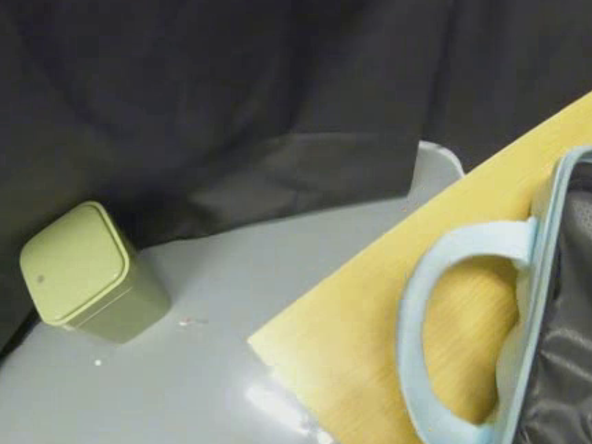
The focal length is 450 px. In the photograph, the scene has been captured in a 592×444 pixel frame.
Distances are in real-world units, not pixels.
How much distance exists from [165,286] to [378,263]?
2.743 ft

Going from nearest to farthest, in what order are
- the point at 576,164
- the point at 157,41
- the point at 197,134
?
1. the point at 576,164
2. the point at 157,41
3. the point at 197,134

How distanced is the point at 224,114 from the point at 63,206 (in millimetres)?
334

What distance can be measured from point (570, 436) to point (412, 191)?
3.164 ft

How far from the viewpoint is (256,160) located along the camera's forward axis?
2.985 ft

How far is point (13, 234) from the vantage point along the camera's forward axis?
68.7 cm

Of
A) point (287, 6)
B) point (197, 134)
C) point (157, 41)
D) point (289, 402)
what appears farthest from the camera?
point (289, 402)

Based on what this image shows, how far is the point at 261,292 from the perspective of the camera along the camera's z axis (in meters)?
0.988

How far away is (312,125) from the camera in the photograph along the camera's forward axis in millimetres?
879

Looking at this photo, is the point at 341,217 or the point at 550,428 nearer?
the point at 550,428

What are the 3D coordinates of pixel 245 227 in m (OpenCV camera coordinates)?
(-0.124, 0.013, 1.066)

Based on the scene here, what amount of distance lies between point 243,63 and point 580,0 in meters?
0.572

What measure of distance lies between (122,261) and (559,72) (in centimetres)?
89.7

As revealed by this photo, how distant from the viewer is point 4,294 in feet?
2.582

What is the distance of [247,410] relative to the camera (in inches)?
34.00

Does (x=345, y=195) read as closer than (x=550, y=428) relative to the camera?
No

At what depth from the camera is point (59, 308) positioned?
691 mm

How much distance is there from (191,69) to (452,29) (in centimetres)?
53.2

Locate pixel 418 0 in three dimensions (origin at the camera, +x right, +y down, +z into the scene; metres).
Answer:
(0.185, -0.453, 0.667)

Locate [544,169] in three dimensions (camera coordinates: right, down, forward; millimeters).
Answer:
(189, -53, 301)

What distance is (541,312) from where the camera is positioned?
180mm

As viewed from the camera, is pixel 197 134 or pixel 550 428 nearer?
pixel 550 428

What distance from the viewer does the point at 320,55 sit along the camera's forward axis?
0.722m
